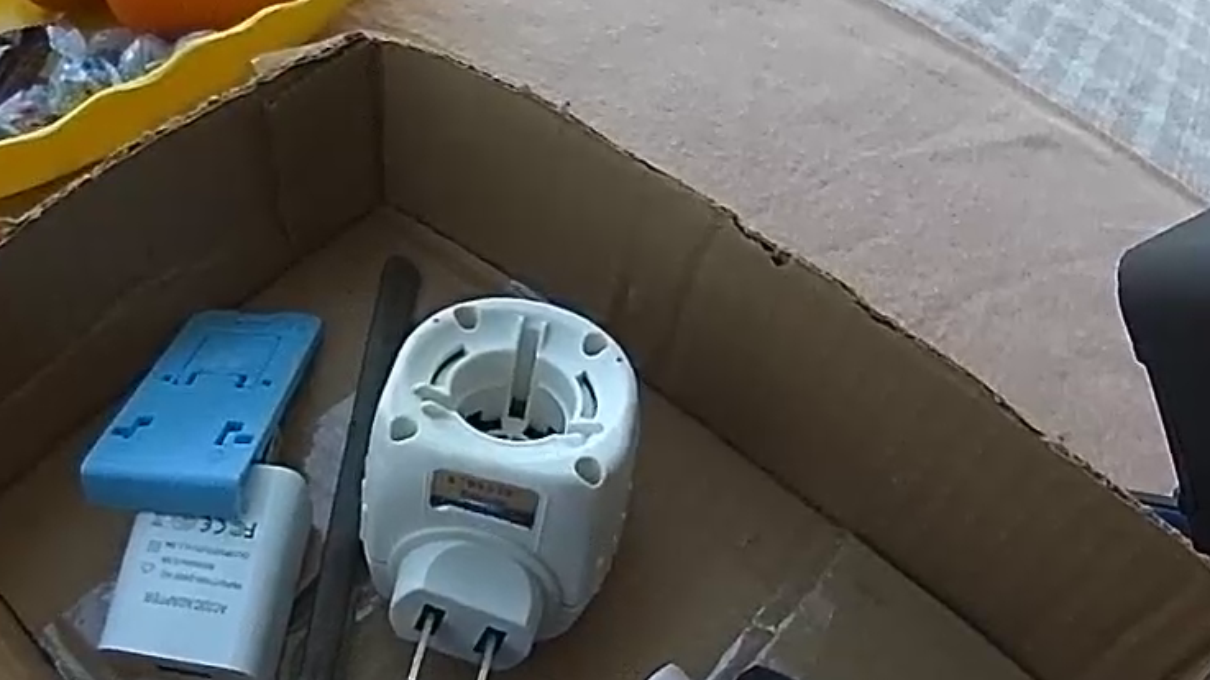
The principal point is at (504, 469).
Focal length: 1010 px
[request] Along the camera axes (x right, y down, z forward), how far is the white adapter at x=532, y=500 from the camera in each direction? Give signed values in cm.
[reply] (0.7, 0.7, 18.3)
